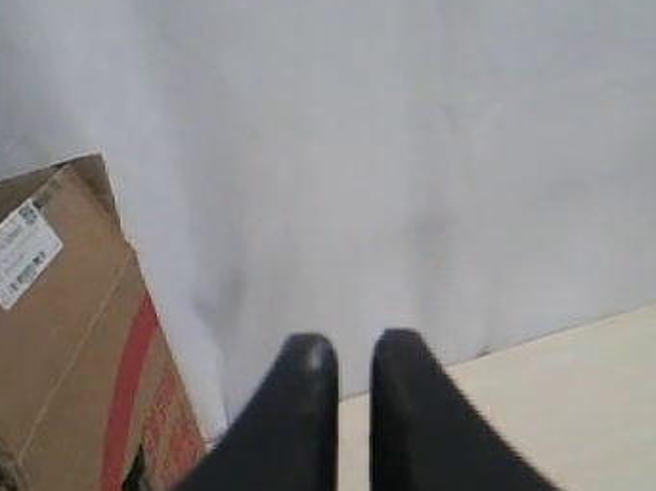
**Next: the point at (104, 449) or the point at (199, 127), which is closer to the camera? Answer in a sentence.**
The point at (104, 449) is closer.

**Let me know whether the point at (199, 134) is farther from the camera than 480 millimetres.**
yes

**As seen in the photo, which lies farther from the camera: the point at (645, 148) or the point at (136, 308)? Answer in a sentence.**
The point at (645, 148) is the farther one.

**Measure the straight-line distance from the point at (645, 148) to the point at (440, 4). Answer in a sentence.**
It comes to 189 millimetres.

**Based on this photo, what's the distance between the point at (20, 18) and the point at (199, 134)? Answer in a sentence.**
It comes to 142 millimetres.

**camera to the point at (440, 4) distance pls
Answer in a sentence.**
I'd say 650 millimetres.

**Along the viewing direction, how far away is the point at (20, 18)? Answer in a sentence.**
The point at (20, 18) sits about 619 millimetres away.

